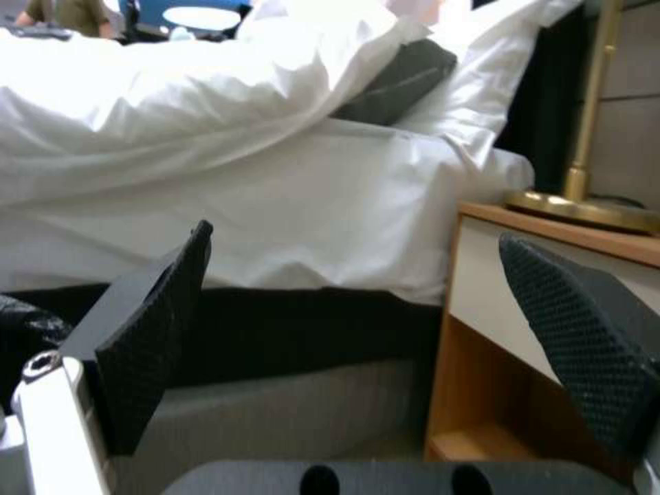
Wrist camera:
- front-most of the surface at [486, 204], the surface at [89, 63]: The surface at [89, 63].
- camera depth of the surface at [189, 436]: 481mm.
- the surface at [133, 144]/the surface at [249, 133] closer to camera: The surface at [133, 144].
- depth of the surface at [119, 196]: 384mm.
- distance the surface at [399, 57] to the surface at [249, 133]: 297mm.
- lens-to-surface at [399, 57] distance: 566mm.
